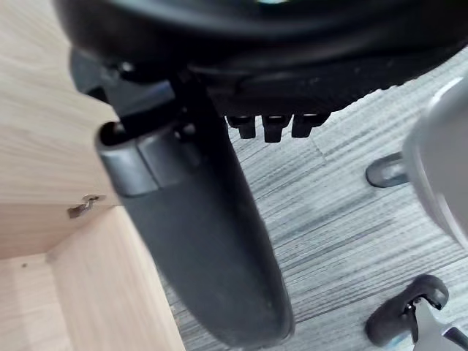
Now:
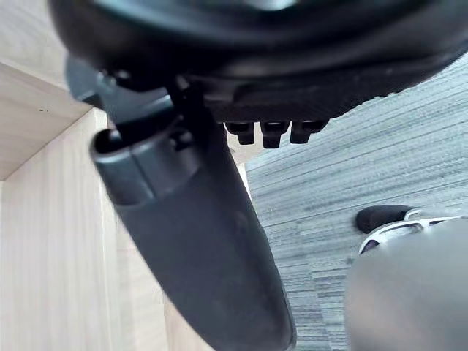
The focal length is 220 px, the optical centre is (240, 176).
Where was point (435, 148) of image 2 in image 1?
[270, 160]
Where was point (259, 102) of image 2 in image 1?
on the gripper
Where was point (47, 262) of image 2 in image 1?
out of view
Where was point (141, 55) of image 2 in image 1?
on the gripper
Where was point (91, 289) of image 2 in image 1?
out of view
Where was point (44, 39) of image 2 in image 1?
out of view
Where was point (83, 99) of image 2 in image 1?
on the gripper
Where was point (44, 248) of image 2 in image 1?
out of view
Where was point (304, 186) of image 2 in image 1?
hidden
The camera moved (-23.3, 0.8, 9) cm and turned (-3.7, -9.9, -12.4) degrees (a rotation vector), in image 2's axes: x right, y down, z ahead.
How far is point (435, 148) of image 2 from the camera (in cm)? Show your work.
Same point in image 1: (270, 160)
Lens distortion: small
Corrected for the turn = (270, 160) rotated by (3.7, 9.9, 12.4) degrees = (315, 156)
Disparity in x = 315 − 435 = -120 px
Pixels from centre = 315 − 240 = 75 px
Depth = (focal length × move right − pixels from centre × move ahead) / disparity = (220 × (-23.3) − 75 × 9) / (-120) = (-5126 − 675) / (-120) = -5801 / (-120) = 48.3 cm
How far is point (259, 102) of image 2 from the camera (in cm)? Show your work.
Same point in image 1: it moves with the camera, so can't triangulate
Depth by eye ≈ 5.7 cm
